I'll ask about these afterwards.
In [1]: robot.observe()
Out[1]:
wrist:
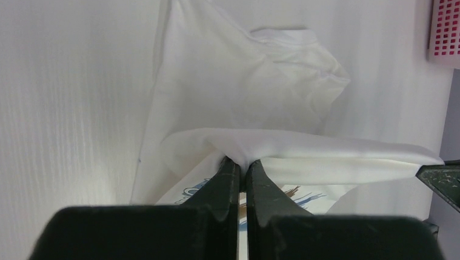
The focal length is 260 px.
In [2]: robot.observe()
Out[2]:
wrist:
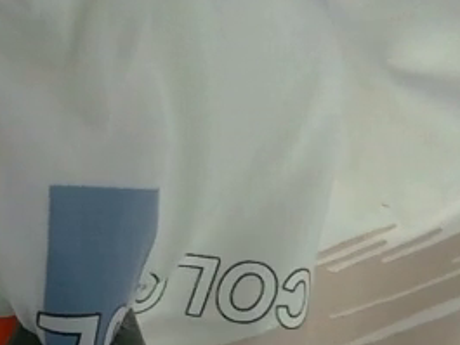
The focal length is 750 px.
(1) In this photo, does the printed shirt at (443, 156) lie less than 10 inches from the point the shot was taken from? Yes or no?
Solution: Yes.
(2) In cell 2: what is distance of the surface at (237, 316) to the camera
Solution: The depth of the surface at (237, 316) is 6.5 inches.
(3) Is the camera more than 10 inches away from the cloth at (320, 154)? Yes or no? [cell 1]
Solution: No.
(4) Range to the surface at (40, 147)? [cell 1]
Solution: The distance between the camera and the surface at (40, 147) comes out to 8.6 inches.
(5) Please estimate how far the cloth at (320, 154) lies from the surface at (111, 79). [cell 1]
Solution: The 3D distance between the cloth at (320, 154) and the surface at (111, 79) comes to 7.4 inches.
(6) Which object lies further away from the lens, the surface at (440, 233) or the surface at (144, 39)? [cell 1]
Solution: Depth comparison of the surface at (440, 233) and the surface at (144, 39): the farther is the surface at (440, 233).
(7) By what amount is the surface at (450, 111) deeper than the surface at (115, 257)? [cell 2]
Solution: The depth gap between the surface at (115, 257) and the farther surface at (450, 111) is 3.2 inches.
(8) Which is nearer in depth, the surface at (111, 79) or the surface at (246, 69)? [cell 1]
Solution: Of the surface at (246, 69) and the surface at (111, 79), the one nearer the lens is the surface at (111, 79).
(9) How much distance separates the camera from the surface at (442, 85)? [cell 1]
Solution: The camera sees the surface at (442, 85) at a depth of 22.2 inches.
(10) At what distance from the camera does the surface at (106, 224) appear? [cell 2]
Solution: The range from the camera to the surface at (106, 224) is 4.0 inches.
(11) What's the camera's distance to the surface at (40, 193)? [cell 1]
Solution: In camera coordinates, the surface at (40, 193) has a depth of 8.9 inches.
